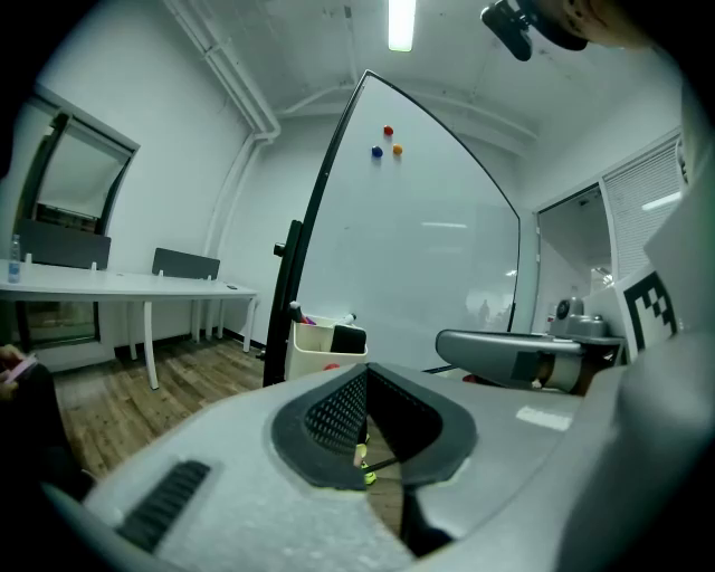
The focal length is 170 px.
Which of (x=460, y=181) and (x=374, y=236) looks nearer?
(x=374, y=236)

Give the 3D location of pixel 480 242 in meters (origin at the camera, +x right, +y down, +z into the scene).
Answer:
(0.472, -0.156, 0.578)

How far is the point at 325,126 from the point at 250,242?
73.65 inches

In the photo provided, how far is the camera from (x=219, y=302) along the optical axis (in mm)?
1812

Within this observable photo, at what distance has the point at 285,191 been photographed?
181.5 centimetres

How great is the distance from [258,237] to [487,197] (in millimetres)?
2195

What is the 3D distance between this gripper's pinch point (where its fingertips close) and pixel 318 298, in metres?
0.23

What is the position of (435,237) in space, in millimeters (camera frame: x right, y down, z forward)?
(209, -128, 449)

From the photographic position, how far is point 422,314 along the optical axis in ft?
1.47

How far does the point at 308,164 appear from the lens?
1.81 metres

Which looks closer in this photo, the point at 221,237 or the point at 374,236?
the point at 374,236

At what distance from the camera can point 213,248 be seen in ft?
5.45

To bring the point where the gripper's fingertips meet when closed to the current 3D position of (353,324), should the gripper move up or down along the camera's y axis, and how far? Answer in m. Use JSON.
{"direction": "down", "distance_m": 0.037}

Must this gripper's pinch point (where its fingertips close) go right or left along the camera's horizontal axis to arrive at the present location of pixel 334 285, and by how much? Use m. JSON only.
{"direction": "left", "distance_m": 0.062}

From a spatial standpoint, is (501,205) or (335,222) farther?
(501,205)

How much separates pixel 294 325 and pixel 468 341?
23.3cm

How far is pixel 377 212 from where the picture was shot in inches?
14.19

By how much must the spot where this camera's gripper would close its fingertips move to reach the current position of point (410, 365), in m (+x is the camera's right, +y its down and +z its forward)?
(0.132, 0.187, 0.335)

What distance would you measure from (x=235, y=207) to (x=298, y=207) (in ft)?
2.97

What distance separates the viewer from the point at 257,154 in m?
1.77

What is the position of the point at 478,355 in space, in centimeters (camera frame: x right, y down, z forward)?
(7.2, 4.5, 8.6)

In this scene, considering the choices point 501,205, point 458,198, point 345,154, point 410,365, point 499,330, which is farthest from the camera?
point 499,330

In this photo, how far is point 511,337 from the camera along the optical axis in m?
0.08

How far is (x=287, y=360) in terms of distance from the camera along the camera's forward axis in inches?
10.14

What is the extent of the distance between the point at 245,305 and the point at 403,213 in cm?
221.0

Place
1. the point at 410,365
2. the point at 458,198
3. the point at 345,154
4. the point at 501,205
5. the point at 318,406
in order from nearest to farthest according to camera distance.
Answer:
1. the point at 318,406
2. the point at 345,154
3. the point at 410,365
4. the point at 458,198
5. the point at 501,205

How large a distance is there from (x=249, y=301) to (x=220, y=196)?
133.1cm
